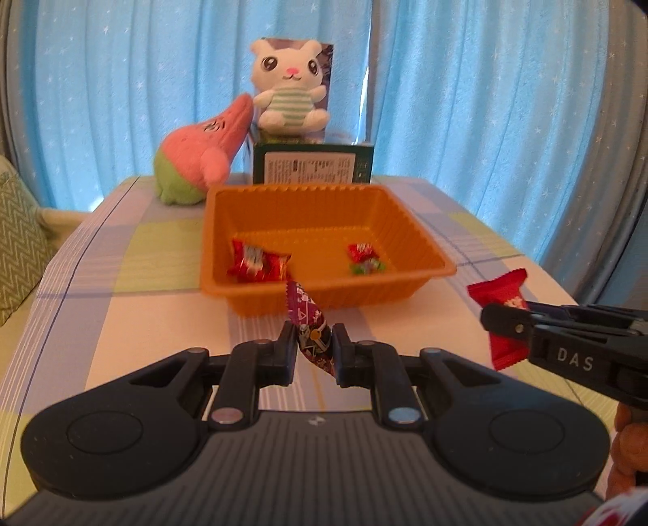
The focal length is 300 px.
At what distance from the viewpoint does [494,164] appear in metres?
0.78

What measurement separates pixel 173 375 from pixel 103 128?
1.04 metres

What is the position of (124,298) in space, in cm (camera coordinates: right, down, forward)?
(-22.7, 5.0, 30.3)

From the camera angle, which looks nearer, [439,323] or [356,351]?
[356,351]

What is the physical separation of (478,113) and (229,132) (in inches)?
26.96

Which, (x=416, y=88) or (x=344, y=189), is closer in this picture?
(x=344, y=189)

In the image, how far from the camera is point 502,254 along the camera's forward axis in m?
0.47

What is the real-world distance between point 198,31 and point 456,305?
87.1cm

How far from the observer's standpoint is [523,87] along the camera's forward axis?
65.0 cm

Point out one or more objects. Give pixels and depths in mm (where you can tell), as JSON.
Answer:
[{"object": "dark green box", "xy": [312, 167], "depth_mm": 475}, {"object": "white plush rabbit", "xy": [289, 93], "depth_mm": 431}, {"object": "bench", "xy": [142, 307], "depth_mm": 296}, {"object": "dark purple patterned candy", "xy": [310, 327], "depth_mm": 133}, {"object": "orange plastic tray", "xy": [324, 300]}, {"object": "shiny red wrapped snack", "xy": [257, 268], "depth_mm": 338}]

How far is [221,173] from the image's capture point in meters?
0.46

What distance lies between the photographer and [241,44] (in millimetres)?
642

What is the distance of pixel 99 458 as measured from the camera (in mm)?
37

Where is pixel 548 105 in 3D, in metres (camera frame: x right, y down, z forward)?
(0.737, -0.477, 0.656)

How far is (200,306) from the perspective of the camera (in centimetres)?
31.3

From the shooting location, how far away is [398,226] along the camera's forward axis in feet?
1.35

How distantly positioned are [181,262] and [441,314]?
1.104 ft

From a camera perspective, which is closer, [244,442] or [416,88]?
[244,442]
